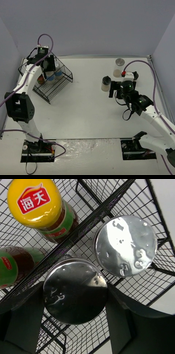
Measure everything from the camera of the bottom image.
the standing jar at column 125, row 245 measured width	5.7cm.
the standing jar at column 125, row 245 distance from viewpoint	12.7cm.
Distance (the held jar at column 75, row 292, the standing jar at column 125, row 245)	6.0cm.
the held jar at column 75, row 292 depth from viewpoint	12.0cm.
